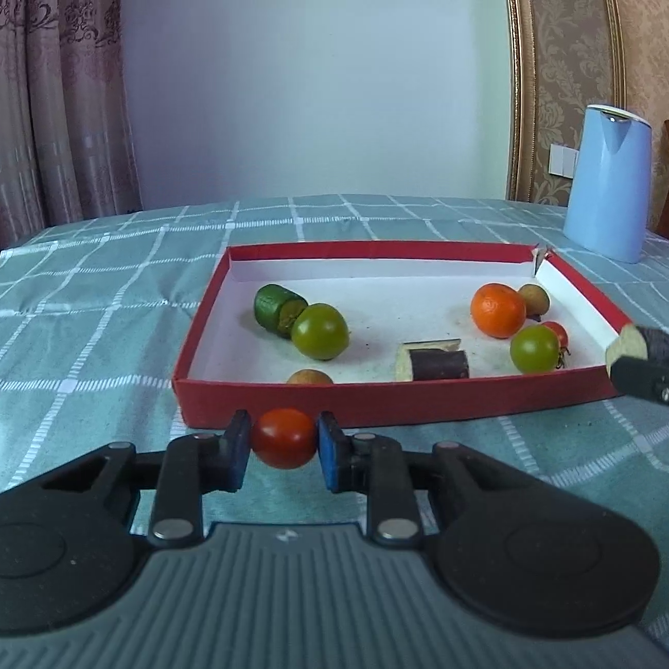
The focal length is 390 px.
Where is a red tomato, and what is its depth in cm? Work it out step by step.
Pixel: (284, 435)
Edge pixels: (284, 408), (284, 469)
Size in pixels = 469 - 408 = 61 px
Physical size ≈ 2.2 cm
Distance from the camera = focal length × physical size / size in pixels = 390 × 2.2 / 61 = 14.1 cm
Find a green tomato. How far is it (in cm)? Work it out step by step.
Pixel: (321, 331)
Edge pixels: (301, 313), (340, 352)
Size in pixels = √((340 - 301)² + (352 - 313)²) = 55 px
Physical size ≈ 3.4 cm
Distance from the camera = focal length × physical size / size in pixels = 390 × 3.4 / 55 = 24.1 cm
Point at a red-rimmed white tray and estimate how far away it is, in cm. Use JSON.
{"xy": [395, 294], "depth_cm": 31.6}
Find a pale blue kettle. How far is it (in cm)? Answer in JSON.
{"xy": [606, 217], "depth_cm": 40.9}
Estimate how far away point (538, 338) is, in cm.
20.6
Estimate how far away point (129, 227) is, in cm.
56.0
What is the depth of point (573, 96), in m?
0.718
